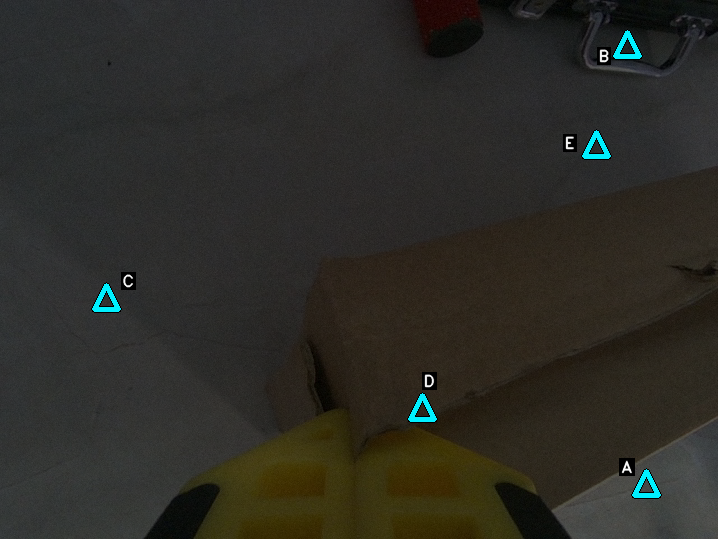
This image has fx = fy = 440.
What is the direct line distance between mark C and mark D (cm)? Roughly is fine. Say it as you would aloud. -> Twenty centimetres
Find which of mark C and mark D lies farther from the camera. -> Mark C
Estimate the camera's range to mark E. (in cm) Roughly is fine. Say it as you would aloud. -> Thirty-three centimetres
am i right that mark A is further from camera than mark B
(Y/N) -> N
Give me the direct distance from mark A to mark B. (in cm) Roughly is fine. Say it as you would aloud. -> Thirty-four centimetres
